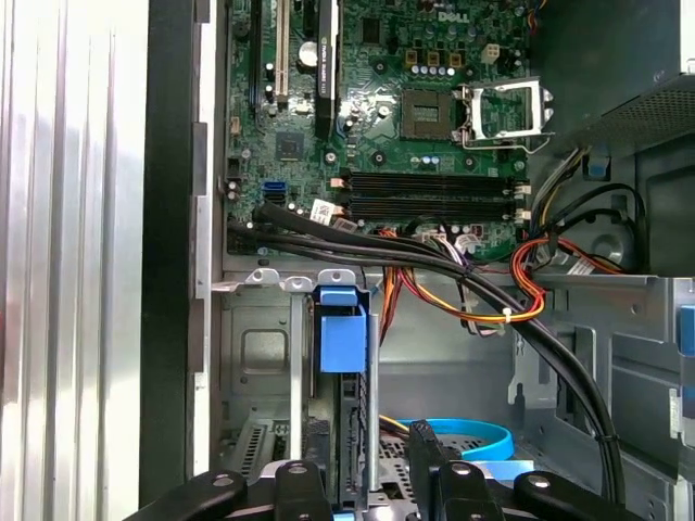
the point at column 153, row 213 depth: 0.18 meters
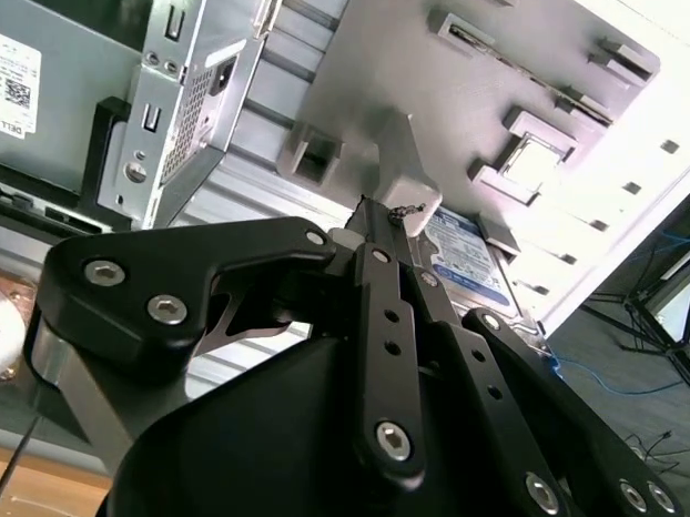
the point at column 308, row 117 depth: 0.34 meters
